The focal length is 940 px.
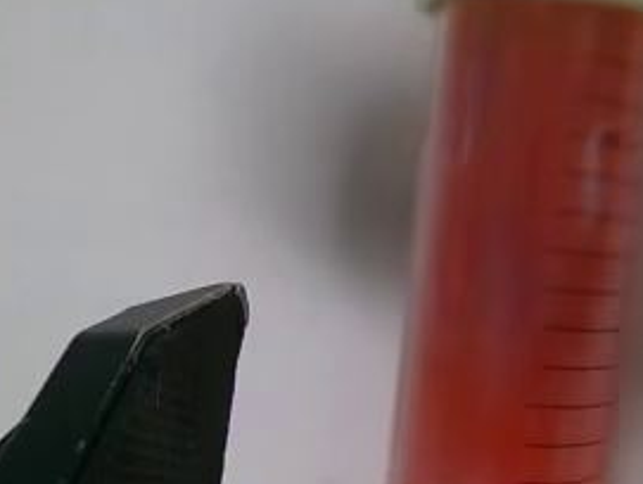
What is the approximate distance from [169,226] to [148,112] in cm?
1.7

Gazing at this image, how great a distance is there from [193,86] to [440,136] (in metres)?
0.044

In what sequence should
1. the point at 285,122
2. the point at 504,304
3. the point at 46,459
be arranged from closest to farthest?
the point at 46,459 → the point at 504,304 → the point at 285,122

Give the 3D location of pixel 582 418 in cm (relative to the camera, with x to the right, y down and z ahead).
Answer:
(3.0, 2.1, 10.6)

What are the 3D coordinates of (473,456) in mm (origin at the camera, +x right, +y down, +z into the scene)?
(18, 25, 107)

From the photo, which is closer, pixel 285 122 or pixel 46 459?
pixel 46 459

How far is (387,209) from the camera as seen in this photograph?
13.0 centimetres

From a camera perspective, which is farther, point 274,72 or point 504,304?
point 274,72

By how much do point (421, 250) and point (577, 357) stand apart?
0.022 metres

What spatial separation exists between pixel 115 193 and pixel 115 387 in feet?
0.237

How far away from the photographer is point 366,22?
131 millimetres

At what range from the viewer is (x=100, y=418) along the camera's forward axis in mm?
71

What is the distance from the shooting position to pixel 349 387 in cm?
12.8

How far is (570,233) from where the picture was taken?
0.104m

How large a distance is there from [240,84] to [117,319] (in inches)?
2.33

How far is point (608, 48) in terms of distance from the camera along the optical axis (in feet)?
0.334

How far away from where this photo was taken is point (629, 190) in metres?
0.107

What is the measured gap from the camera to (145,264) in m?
0.140

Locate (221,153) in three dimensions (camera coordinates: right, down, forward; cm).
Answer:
(-1.4, -1.3, 13.7)

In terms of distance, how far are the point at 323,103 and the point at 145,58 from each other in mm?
27

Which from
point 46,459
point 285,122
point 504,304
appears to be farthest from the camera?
point 285,122

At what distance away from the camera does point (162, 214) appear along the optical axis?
5.50 inches

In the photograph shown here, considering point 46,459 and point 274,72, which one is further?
point 274,72
